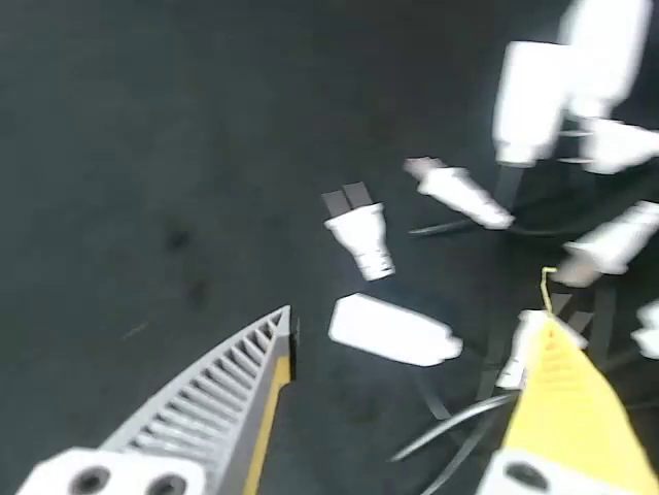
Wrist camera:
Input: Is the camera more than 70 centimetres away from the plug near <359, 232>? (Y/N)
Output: N
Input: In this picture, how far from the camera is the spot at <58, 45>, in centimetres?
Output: 33.7
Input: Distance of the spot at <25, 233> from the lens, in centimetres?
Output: 32.0
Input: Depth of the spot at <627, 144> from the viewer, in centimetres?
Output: 22.3
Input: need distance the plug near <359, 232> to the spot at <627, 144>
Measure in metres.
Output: 0.136
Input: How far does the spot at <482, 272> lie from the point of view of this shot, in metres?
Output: 0.243
